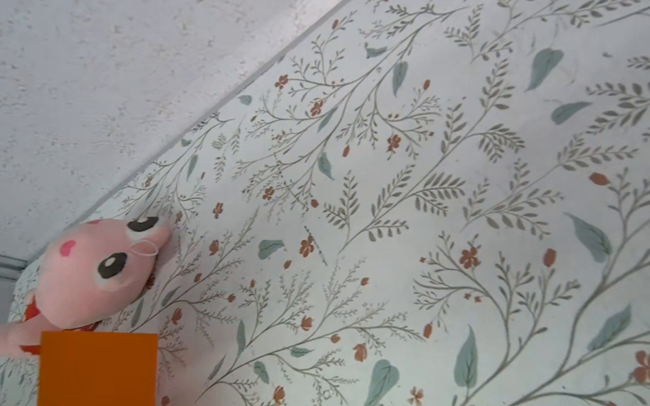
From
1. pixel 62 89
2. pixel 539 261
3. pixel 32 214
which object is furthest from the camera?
pixel 32 214

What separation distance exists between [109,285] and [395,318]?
29.4cm

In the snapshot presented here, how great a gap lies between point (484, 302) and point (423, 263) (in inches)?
1.92

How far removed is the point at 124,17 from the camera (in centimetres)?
46.4

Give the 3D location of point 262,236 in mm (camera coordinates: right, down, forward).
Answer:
(-54, 31, 358)

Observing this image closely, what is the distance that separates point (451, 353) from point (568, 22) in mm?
222

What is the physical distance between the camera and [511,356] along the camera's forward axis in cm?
18.5

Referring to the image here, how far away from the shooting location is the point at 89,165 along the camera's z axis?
619mm

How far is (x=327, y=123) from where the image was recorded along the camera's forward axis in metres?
0.36

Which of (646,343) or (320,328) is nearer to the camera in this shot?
(646,343)

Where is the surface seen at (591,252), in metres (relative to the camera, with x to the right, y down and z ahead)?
(0.146, 0.025, 0.177)

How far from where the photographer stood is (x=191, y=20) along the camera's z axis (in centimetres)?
47.1

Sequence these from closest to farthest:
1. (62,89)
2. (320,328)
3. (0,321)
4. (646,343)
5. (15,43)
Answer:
(646,343)
(320,328)
(15,43)
(62,89)
(0,321)

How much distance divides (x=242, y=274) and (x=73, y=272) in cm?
16.4

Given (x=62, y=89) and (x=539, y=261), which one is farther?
(x=62, y=89)

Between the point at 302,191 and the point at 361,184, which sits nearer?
the point at 361,184

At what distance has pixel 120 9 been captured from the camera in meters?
0.46

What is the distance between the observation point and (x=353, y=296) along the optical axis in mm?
269

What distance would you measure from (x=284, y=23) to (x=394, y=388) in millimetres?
406

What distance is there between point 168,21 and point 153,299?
0.29 m

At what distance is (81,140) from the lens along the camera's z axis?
58.3cm

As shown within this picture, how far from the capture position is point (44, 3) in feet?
1.48

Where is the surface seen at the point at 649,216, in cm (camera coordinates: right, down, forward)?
(17.0, 0.6, 16.6)
